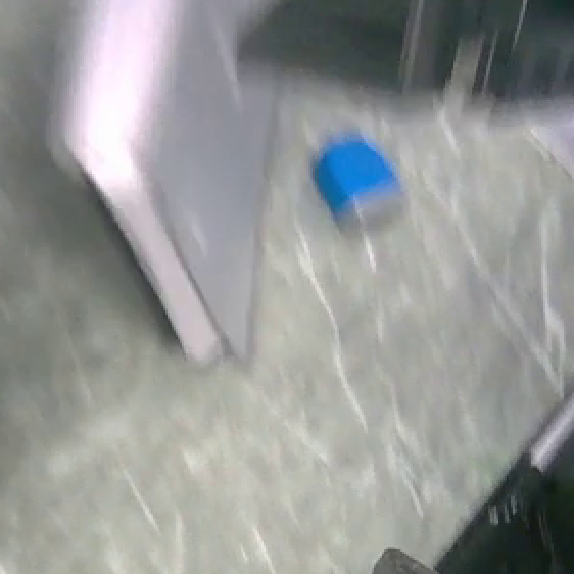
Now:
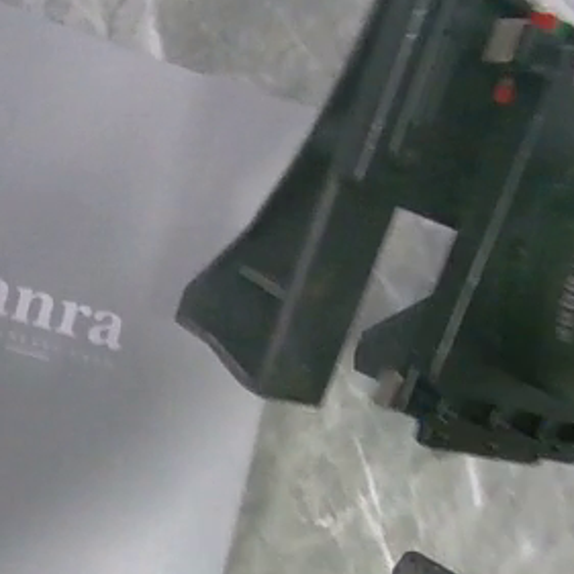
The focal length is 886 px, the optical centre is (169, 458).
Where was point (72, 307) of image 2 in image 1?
hidden
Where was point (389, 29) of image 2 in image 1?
out of view
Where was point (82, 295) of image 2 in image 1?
hidden
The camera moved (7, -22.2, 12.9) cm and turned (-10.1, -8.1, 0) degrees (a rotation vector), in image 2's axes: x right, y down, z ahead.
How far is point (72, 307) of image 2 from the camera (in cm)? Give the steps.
Same point in image 1: hidden, so can't triangulate
Estimated depth ≈ 32.7 cm
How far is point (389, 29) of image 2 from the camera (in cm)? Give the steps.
Same point in image 1: out of view, so can't triangulate
Estimated depth ≈ 18.7 cm
